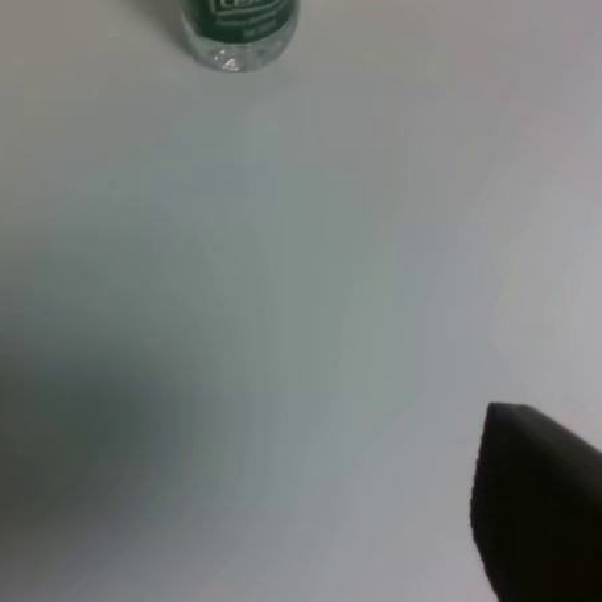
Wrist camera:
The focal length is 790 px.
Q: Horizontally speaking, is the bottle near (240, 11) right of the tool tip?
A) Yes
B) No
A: A) Yes
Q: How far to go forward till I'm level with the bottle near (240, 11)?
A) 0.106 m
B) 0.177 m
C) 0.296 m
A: C) 0.296 m
